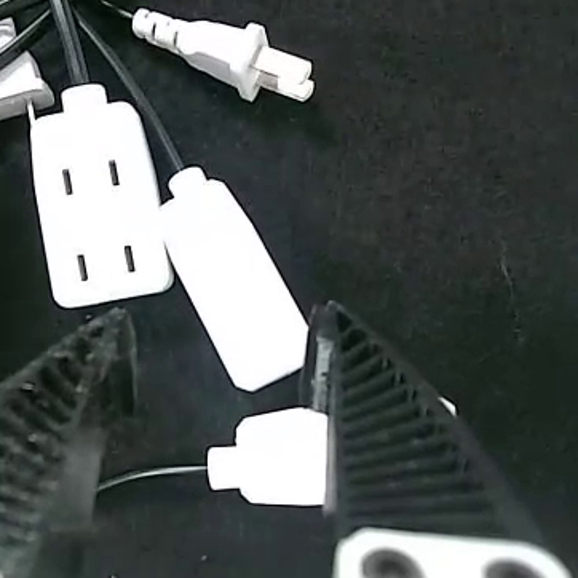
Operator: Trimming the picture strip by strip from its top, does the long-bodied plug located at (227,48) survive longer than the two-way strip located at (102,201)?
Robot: no
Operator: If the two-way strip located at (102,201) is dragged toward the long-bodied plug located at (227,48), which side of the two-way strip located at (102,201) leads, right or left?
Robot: right
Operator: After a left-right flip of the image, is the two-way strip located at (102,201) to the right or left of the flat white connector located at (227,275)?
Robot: right
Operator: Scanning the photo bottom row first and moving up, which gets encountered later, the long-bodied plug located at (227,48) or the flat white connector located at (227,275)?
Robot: the long-bodied plug
